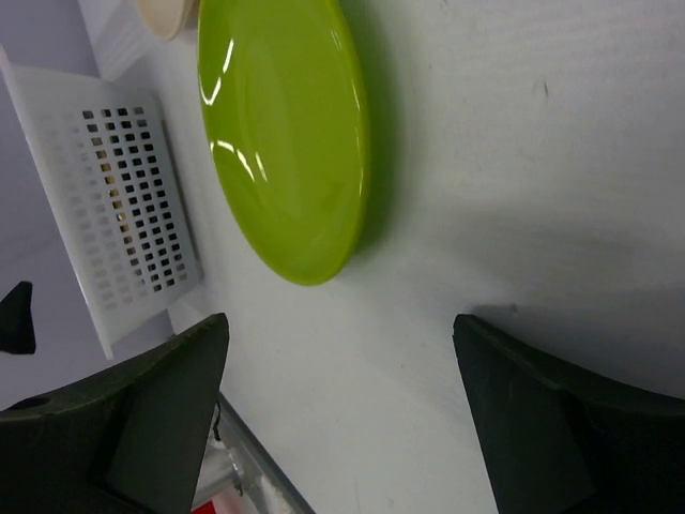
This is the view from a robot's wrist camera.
Is the tool tip left of the plate at pixel (284, 101)? True or false?
Answer:
False.
Depth of the plate at pixel (284, 101) from the viewer? Report lengths in cm. No need to be exact. Reply in plain English.
Answer:
It's about 20 centimetres away.
